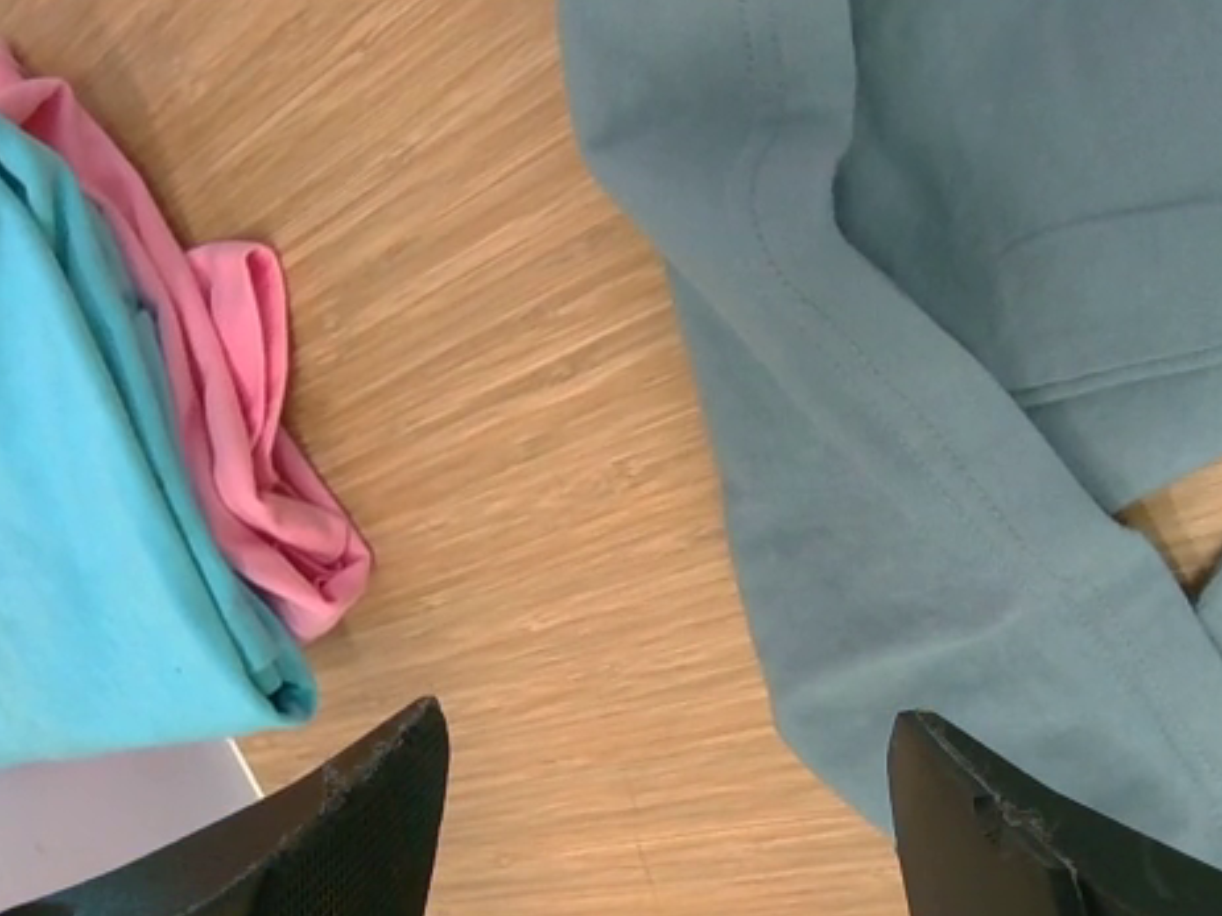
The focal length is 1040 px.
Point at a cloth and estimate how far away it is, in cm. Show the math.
Pixel: (289, 539)
Edge pixels: (35, 77), (365, 580)
Apparent size = √((365 - 35)² + (580 - 77)²) = 602 px
True size ≈ 18.2 cm
Depth = focal length · true size / apparent size = 1040 · 18.2 / 602 = 31.4 cm
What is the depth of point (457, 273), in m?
0.300
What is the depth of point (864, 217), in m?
0.232
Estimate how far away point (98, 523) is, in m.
0.314
